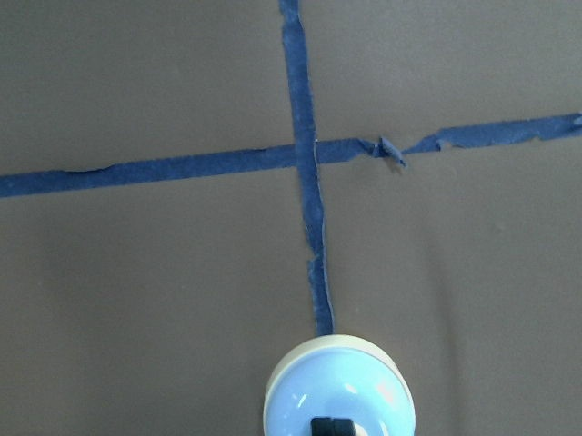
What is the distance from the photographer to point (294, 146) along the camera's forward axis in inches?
7.41

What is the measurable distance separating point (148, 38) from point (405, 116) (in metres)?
0.120

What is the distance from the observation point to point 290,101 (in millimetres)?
188

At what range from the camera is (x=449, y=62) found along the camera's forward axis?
0.186m

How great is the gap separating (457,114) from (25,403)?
236mm

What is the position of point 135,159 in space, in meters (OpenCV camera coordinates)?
(-0.071, -0.026, 0.190)

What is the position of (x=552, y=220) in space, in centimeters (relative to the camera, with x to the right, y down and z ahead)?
(11.5, 0.2, 18.6)

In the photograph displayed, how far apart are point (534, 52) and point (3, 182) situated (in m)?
0.246

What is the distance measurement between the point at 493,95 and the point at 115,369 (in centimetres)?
20.9

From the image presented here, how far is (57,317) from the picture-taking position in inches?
7.55

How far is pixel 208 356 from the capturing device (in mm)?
190

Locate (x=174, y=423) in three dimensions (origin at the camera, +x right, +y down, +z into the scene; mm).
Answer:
(-54, 94, 191)

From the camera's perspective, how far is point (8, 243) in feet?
0.630

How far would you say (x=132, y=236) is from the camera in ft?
0.625

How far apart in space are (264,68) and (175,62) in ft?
0.132

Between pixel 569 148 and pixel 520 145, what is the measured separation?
2.2cm

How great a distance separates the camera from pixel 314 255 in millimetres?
188

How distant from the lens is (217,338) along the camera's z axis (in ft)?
0.624
